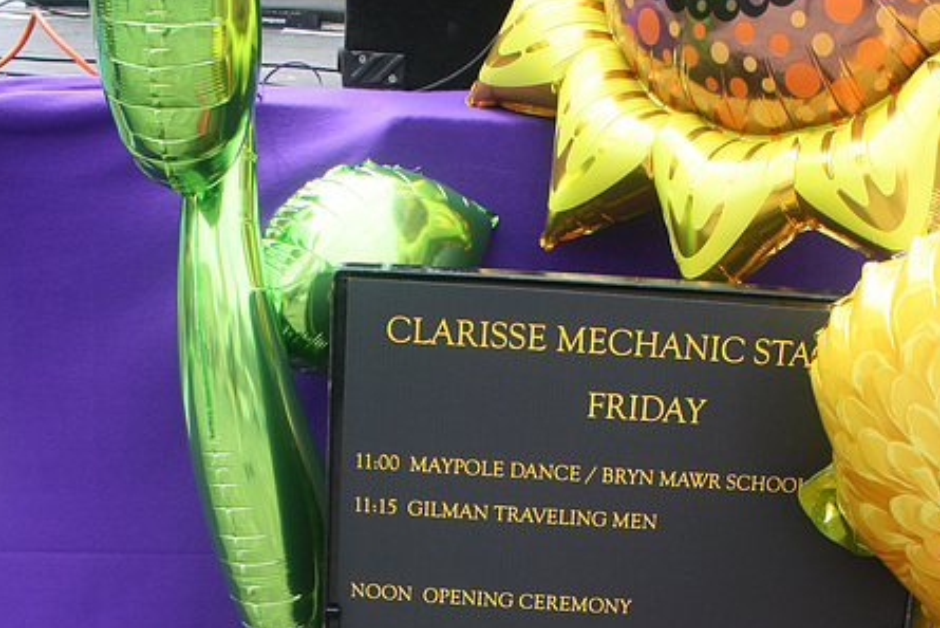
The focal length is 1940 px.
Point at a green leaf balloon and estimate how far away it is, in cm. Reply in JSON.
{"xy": [360, 239], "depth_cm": 217.7}
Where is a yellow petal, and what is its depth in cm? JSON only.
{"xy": [600, 146], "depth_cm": 215.0}
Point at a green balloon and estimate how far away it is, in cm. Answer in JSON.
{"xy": [250, 421], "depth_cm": 213.6}
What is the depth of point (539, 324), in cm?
202.9
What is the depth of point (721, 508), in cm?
209.1
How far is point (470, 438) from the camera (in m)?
2.063
